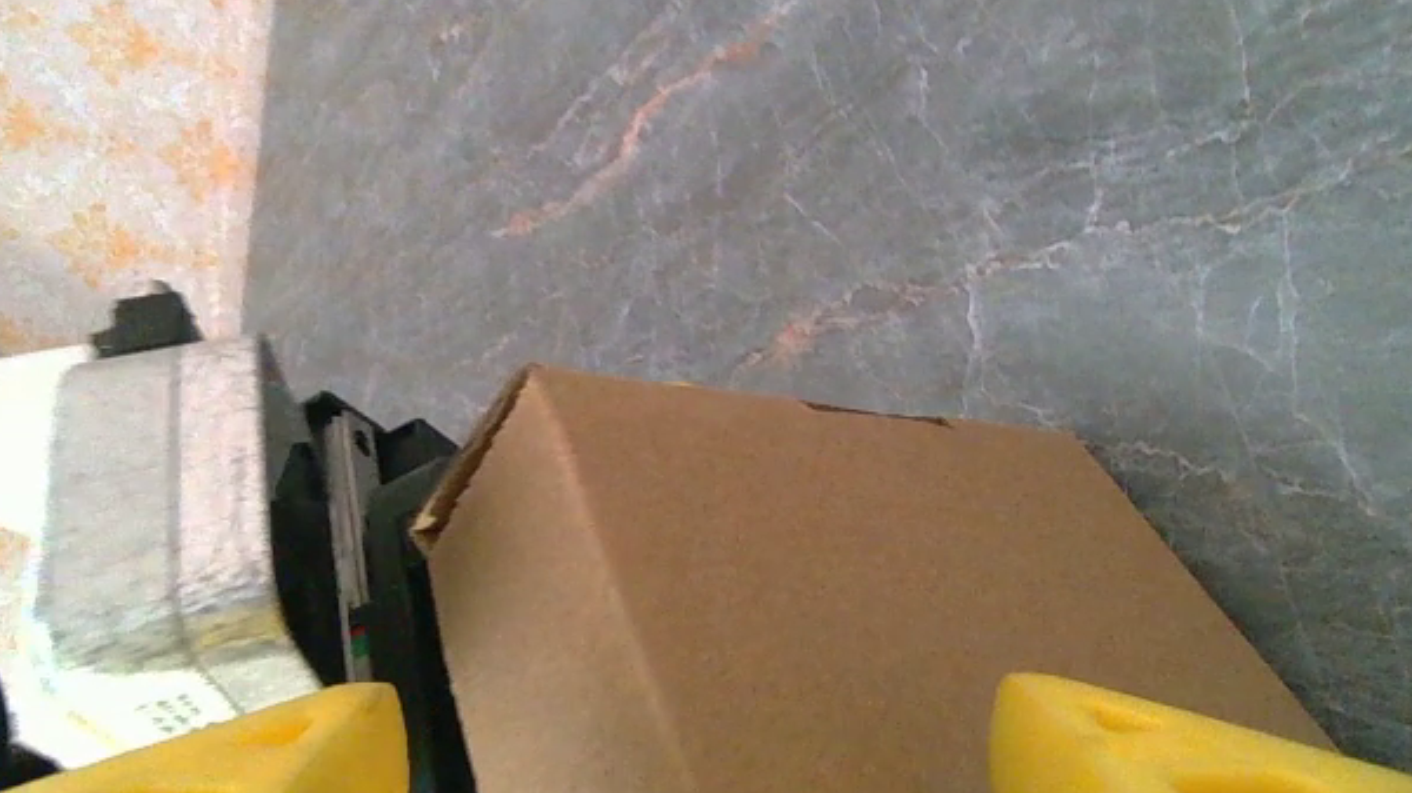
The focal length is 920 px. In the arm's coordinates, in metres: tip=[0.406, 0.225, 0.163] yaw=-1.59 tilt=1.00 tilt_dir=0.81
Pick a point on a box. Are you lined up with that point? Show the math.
Box: pixel (735, 615)
Going straight down, the gripper lands at: (710, 716)
Offset right in the image ≈ -0.004 m
Offset up in the image ≈ 0.009 m
Image right, in the arm's axes = (cos(yaw), sin(yaw)) = (cos(-1.59), sin(-1.59)) = (-0.019, -1.000)
Image up, in the arm's axes = (-sin(yaw), cos(yaw)) = (1.000, -0.019)
Move = offset right × image right + offset up × image up = -0.004 × (-0.019, -1.000) + 0.009 × (1.000, -0.019) = (0.009, 0.004) m
Target = tip + move = (0.406, 0.225) + (0.009, 0.004) = (0.415, 0.229) m
Length of the move = √(0.009² + 0.004²) = 0.010 m
Lined up (within 0.02 m)? 0.010 < 0.02, so yes
